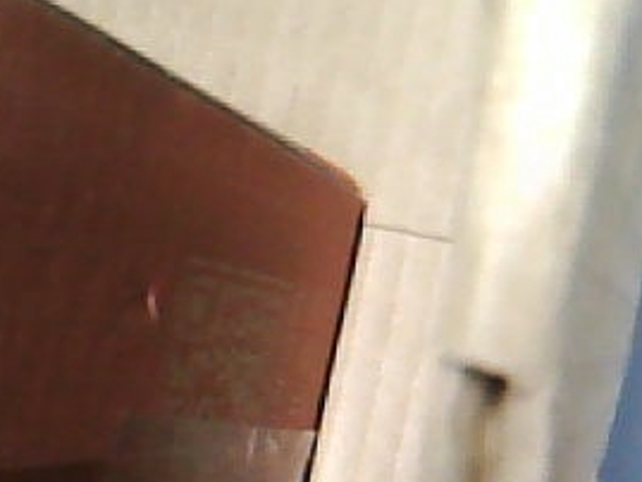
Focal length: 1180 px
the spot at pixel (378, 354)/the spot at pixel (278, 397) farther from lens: the spot at pixel (378, 354)
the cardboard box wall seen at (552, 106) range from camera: 80 millimetres
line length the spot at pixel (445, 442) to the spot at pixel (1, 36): 76 millimetres
